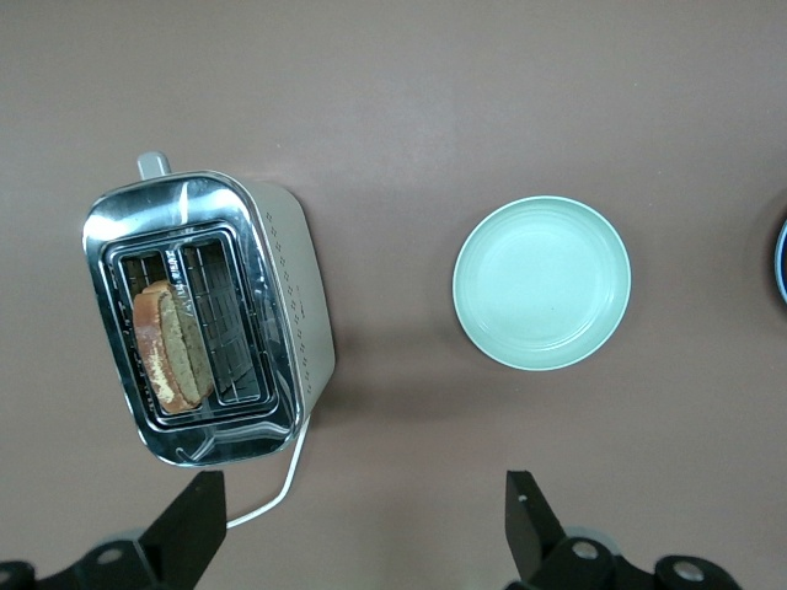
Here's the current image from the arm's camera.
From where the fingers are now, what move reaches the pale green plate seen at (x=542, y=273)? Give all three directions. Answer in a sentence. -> For the jaws to reach the pale green plate, they need to travel 7.0 inches to the right, 2.3 inches up and 15.4 inches forward.
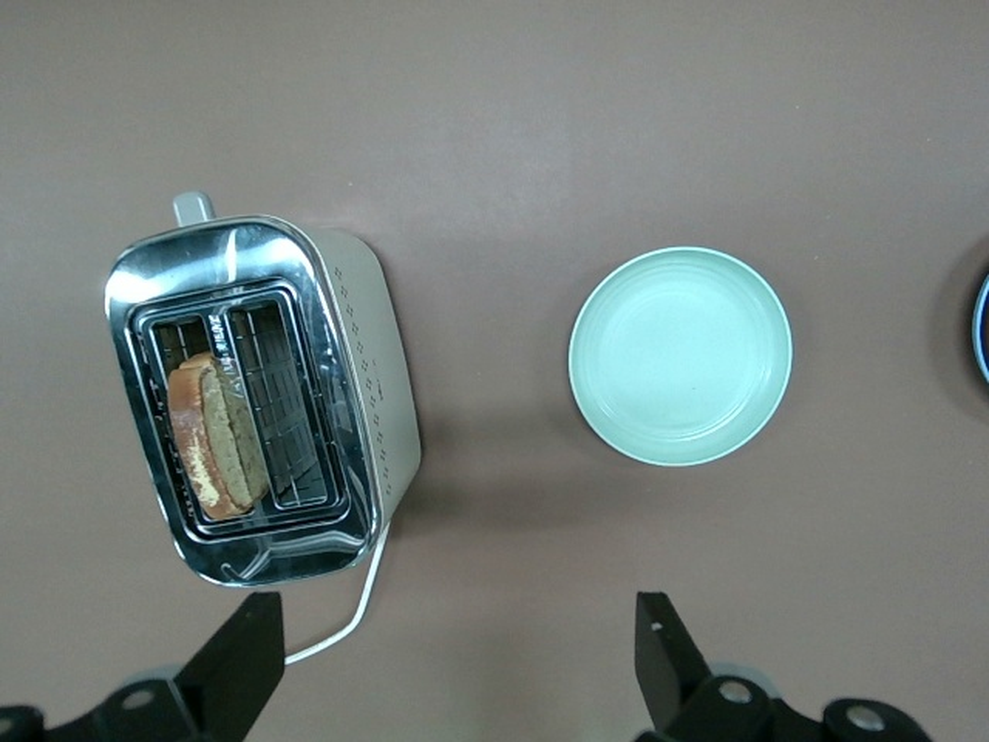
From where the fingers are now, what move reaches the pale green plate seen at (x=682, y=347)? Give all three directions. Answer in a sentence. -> For the jaws to reach the pale green plate, they need to travel 7.0 inches to the right, 2.2 inches up and 15.5 inches forward.
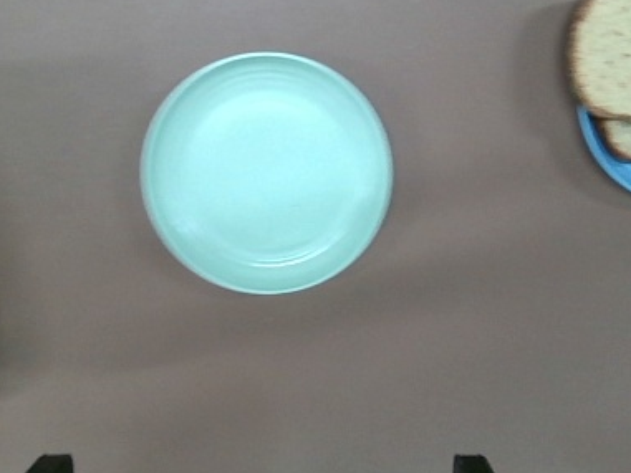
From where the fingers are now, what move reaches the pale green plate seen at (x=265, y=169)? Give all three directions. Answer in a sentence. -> For the jaws to reach the pale green plate, they need to travel 1.0 inches to the left, 3.0 inches up and 15.0 inches forward.
